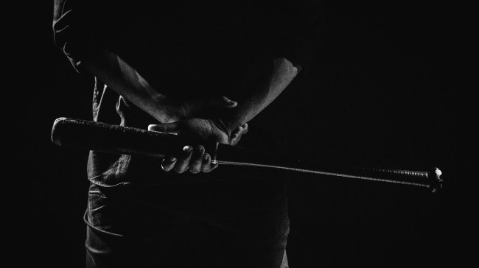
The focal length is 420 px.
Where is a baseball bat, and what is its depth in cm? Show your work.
Location: (217, 152)
Edge pixels: (51, 129), (441, 182)
Size in pixels = √((441 − 51)² + (182 − 129)²) = 394 px
True size ≈ 81.0 cm
Depth = focal length × true size ÷ size in pixels = 420 × 81.0 ÷ 394 = 86.3 cm
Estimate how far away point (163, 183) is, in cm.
101.1
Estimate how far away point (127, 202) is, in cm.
100.7
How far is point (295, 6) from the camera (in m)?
1.170
